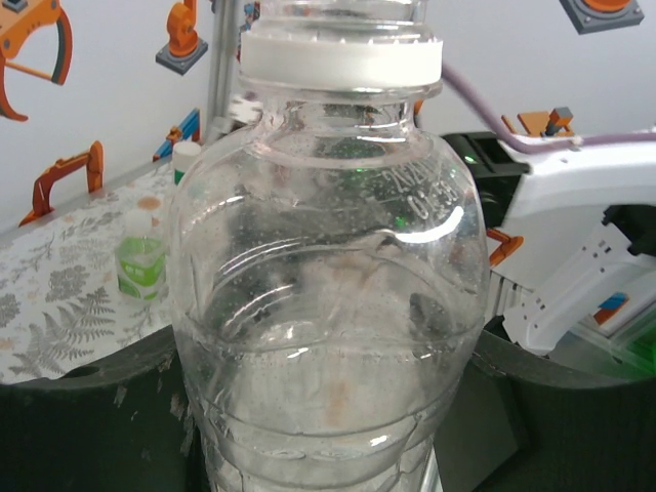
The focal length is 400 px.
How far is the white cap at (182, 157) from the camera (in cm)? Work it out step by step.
True size ≈ 4.4 cm
Edges: (178, 170), (189, 142)
Size in the image = √((189 − 178)² + (170 − 142)²) = 30 px
Distance = focal length × true size / size in the image = 400 × 4.4 / 30 = 58.7 cm
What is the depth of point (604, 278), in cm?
43.9
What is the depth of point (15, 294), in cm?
56.4
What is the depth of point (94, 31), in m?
0.63
